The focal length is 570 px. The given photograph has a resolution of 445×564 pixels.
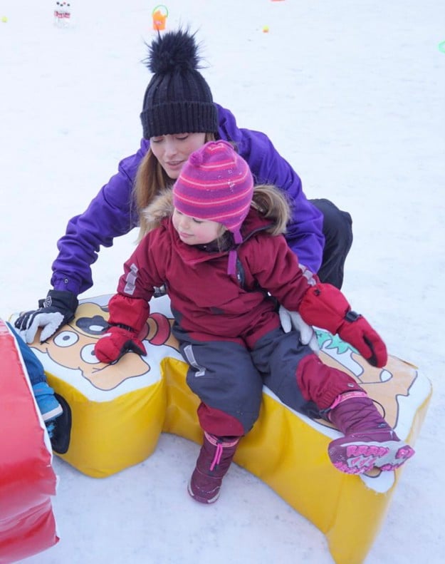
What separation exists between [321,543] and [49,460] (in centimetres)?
76

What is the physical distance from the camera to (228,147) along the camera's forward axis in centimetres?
140

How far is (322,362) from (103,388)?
2.03ft

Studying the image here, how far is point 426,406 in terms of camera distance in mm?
1623

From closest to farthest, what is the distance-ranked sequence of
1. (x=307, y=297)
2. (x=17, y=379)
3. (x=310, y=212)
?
1. (x=17, y=379)
2. (x=307, y=297)
3. (x=310, y=212)

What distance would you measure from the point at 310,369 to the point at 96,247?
84 cm

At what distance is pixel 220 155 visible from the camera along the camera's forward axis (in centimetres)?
136

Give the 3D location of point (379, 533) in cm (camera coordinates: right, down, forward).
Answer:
(41, 66, 148)

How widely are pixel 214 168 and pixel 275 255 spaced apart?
12.2 inches

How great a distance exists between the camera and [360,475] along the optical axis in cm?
131

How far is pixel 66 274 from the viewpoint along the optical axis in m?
1.80

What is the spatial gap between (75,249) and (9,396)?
67 cm

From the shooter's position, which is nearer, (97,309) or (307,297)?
(307,297)

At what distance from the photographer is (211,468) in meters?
1.56

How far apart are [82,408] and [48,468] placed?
0.34 m

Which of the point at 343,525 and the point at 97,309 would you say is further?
the point at 97,309

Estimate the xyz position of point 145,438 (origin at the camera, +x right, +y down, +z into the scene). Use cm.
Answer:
(-22, 45, 164)

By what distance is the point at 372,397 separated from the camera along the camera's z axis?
1.58 meters

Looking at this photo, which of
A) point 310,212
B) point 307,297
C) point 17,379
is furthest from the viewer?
point 310,212

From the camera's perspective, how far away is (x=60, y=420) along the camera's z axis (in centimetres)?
156

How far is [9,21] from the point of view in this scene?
6.36 metres

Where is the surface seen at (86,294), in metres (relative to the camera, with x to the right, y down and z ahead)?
(-0.59, 0.06, 2.46)
